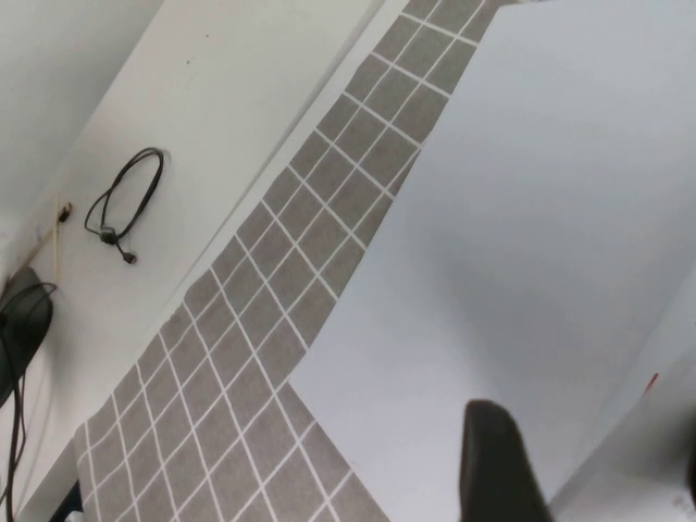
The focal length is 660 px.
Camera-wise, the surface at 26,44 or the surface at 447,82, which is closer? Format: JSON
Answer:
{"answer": "surface at 447,82"}
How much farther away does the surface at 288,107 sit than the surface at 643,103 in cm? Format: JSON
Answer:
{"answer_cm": 27.8}
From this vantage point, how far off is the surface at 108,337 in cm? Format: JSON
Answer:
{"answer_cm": 67.5}
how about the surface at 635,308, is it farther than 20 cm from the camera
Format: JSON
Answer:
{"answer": true}
